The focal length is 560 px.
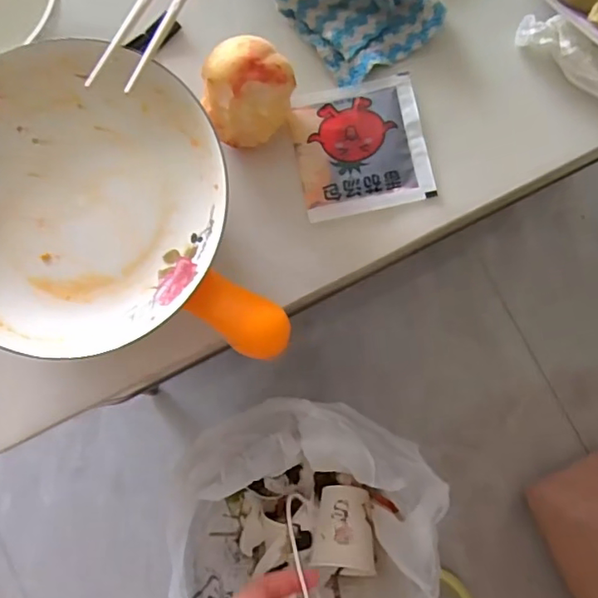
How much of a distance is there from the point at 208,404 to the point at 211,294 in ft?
1.72

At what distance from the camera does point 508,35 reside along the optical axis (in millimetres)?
396

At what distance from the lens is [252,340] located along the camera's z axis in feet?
1.06

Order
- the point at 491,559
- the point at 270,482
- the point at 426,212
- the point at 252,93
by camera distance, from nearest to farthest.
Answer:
the point at 252,93 < the point at 426,212 < the point at 270,482 < the point at 491,559

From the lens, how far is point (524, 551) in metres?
0.79

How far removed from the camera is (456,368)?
82.6 cm

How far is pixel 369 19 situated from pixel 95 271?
0.25m

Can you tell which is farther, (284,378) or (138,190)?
(284,378)

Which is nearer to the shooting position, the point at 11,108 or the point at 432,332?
the point at 11,108

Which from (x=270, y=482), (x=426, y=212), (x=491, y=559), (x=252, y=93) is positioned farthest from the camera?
(x=491, y=559)

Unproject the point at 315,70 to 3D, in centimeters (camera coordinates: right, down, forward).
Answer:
(1.1, -16.0, 38.9)

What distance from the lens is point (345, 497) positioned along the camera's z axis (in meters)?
0.61

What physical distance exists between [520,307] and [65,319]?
27.09 inches

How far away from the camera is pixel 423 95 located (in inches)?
15.27

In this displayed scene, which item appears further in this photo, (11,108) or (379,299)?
(379,299)

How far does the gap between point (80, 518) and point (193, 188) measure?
2.115 ft

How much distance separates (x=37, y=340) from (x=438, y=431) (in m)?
0.65

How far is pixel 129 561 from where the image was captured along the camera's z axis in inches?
30.29

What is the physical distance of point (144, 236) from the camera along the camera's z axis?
0.33 m

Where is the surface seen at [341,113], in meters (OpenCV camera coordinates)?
(0.029, -0.127, 0.382)

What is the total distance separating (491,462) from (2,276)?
710mm

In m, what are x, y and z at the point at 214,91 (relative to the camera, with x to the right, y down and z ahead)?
(-0.051, -0.125, 0.337)

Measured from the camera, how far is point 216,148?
1.013 ft
